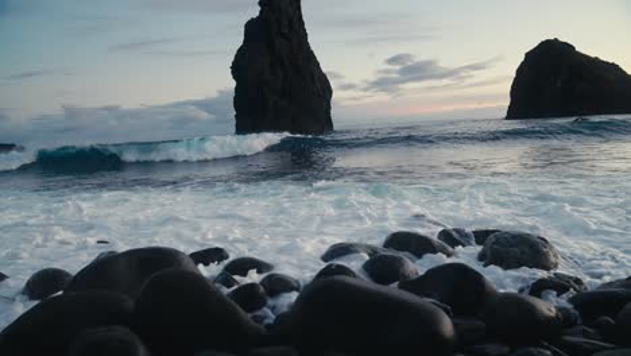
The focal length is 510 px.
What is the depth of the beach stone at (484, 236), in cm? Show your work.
Edge pixels: (472, 233), (501, 230)
Real span ~ 30.6 cm
Span in the image = sqrt((501 - 472)**2 + (233 - 230)**2) = 29 px
Distance = focal length * real span / span in the image = 510 * 30.6 / 29 = 538.1 cm
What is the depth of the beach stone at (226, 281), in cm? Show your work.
Edge pixels: (217, 275), (236, 286)
Real span ~ 18.3 cm
Span in the image = sqrt((236 - 217)**2 + (286 - 275)**2) = 22 px
Distance = focal length * real span / span in the image = 510 * 18.3 / 22 = 424.2 cm
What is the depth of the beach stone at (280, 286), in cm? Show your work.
Edge pixels: (263, 288), (297, 279)
Real span ~ 27.8 cm
Span in the image = sqrt((297 - 263)**2 + (288 - 279)**2) = 35 px
Distance = focal length * real span / span in the image = 510 * 27.8 / 35 = 405.1 cm
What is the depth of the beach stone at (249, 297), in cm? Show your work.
Edge pixels: (237, 305), (263, 288)
Real span ~ 22.4 cm
Span in the image = sqrt((263 - 237)**2 + (305 - 288)**2) = 31 px
Distance = focal length * real span / span in the image = 510 * 22.4 / 31 = 368.5 cm
